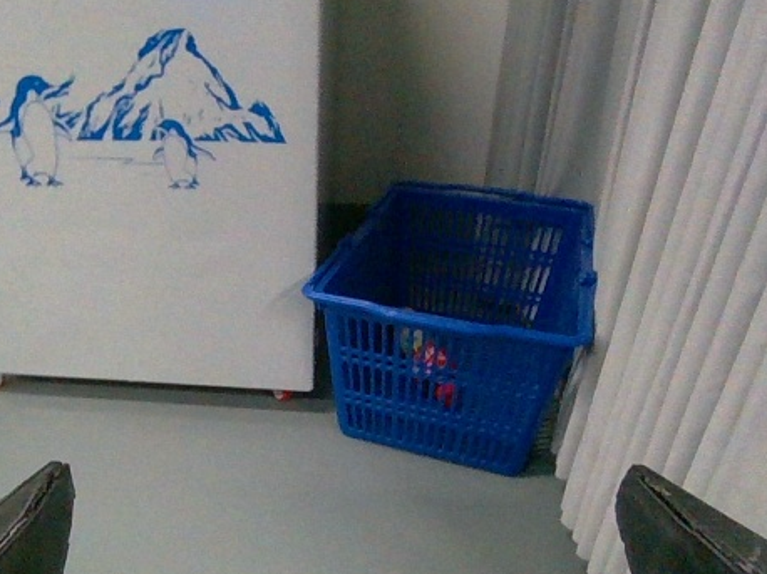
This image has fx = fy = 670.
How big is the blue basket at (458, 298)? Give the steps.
Real span ≈ 32.2 cm
Edge pixels: (314, 300), (585, 345)
Span in the image = √((585 − 314)² + (345 − 300)²) = 275 px
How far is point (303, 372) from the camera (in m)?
1.000
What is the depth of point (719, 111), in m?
0.510
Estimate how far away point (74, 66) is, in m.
0.790
